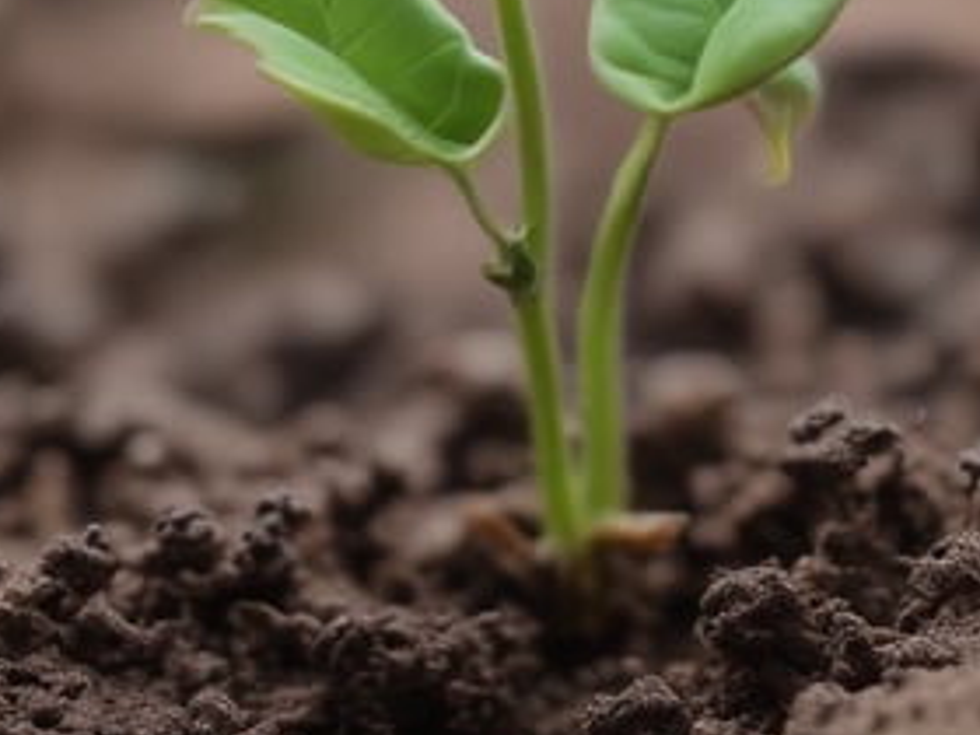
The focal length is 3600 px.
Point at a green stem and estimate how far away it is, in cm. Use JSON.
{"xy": [533, 215], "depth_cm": 24.7}
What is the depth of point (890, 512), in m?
0.254
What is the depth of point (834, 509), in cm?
25.6
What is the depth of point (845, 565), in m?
0.249
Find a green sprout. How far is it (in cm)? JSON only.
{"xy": [656, 15], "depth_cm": 24.3}
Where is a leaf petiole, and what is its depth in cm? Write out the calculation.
Position in the image: (610, 330)
Opposite edges: (593, 526), (652, 113)
Apparent size = √((652 − 593)² + (526 − 113)²) = 417 px
True size ≈ 3.0 cm
Distance from the camera = focal length × true size / apparent size = 3600 × 3.0 / 417 = 25.9 cm
